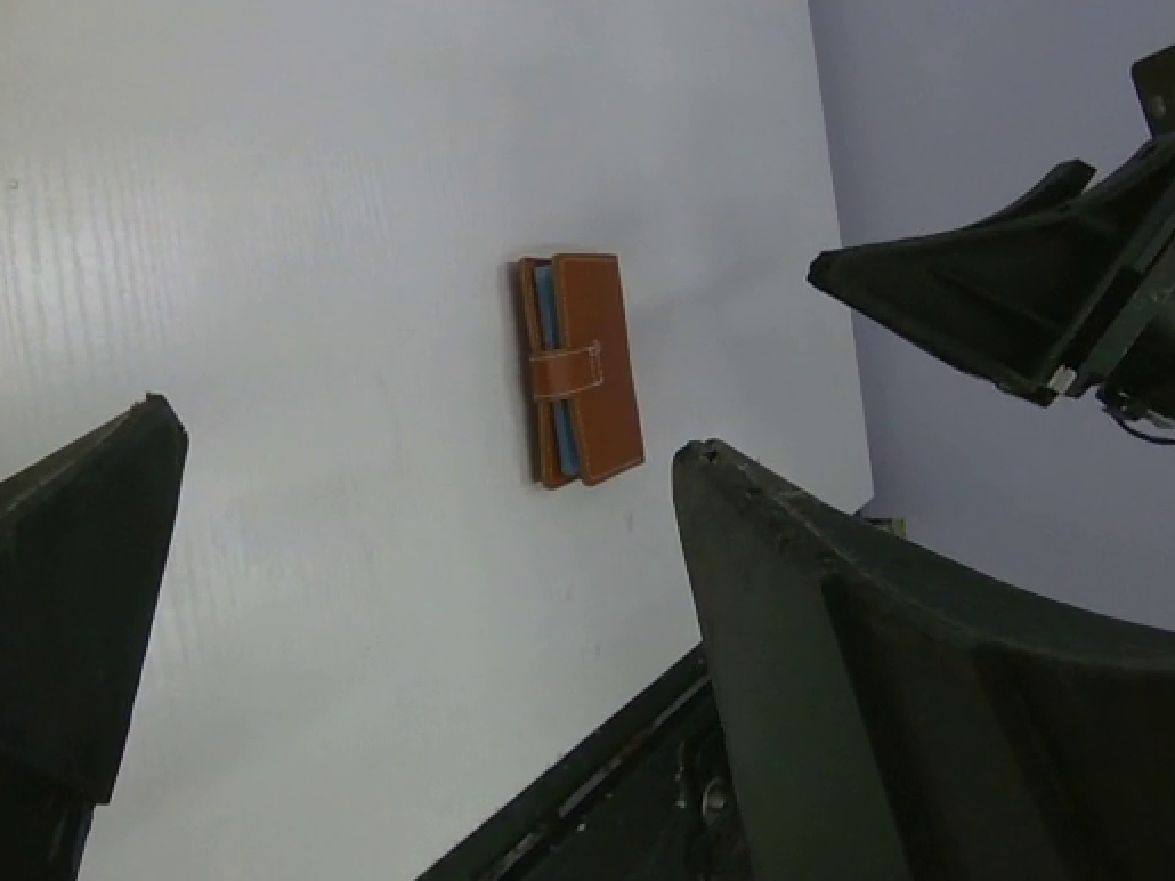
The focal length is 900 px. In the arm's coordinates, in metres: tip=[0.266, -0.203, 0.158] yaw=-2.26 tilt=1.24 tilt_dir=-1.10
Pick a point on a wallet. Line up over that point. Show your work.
Wallet: at (580, 370)
Spot straight below the gripper: (47, 481)
Error right in the picture ≈ 0.220 m
Error up in the picture ≈ 0.053 m
Picture right, in the arm's axes = (cos(yaw), sin(yaw)) = (cos(-2.26), sin(-2.26)) = (-0.636, -0.772)
Picture up, in the arm's axes = (-sin(yaw), cos(yaw)) = (0.772, -0.636)
Move = error right · picture right + error up · picture up = 0.220 · (-0.636, -0.772) + 0.053 · (0.772, -0.636) = (-0.099, -0.204) m
Goal = tip + move = (0.266, -0.203) + (-0.099, -0.204) = (0.167, -0.407) m
Distance to move = √((-0.099)² + (-0.204)²) = 0.227 m
Already lined up (within 0.02 m)? 0.227 ≥ 0.02, so no
